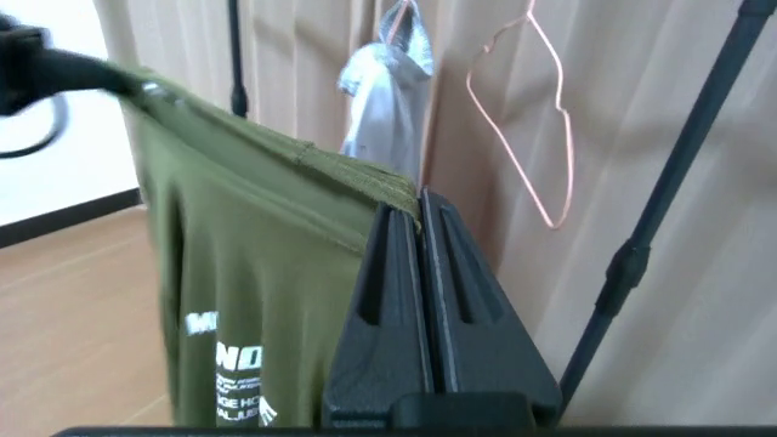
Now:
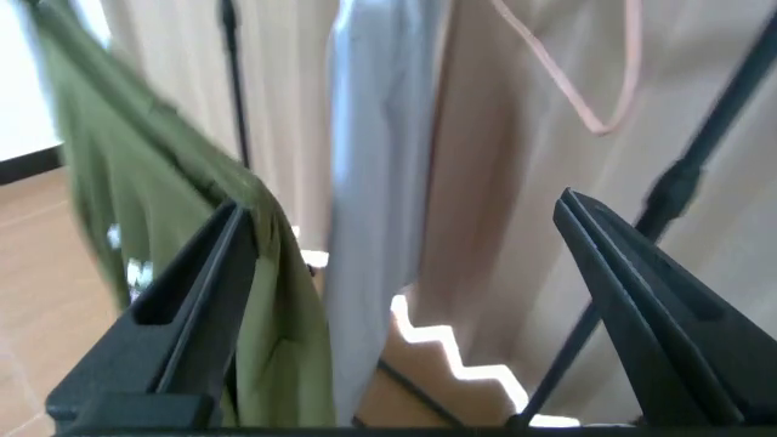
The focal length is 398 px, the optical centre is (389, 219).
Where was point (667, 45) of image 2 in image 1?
[619, 133]
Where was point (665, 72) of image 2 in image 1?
[620, 154]
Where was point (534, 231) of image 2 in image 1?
[520, 293]
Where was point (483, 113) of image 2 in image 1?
[467, 186]
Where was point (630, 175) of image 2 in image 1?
[601, 241]
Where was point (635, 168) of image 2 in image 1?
[604, 235]
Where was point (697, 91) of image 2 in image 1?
[648, 171]
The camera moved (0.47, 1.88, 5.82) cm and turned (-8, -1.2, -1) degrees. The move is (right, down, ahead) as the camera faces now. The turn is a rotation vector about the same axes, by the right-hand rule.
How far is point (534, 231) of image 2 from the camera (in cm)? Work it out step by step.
Match in image 1: (520, 293)
Lens distortion: small
Without the rotation = (520, 293) rotated by (8, 1.2, 1) degrees = (526, 239)
Disparity in x = 526 - 534 = -8 px, too small to triangulate
Estimated depth ≈ 76.0 cm
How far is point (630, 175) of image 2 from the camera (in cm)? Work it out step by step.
Match in image 1: (601, 241)
Lens distortion: small
Without the rotation = (601, 241) rotated by (8, 1.2, 1) degrees = (612, 189)
Disparity in x = 612 - 630 = -18 px
Pixels from centre = 612 - 389 = 223 px
Depth = (focal length · move right - pixels from centre · move ahead) / disparity = (398 · 0.47 - 223 · 5.82) / (-18) = (187.06 - 1297.86) / (-18) = -1110.8 / (-18) = 61.7 cm
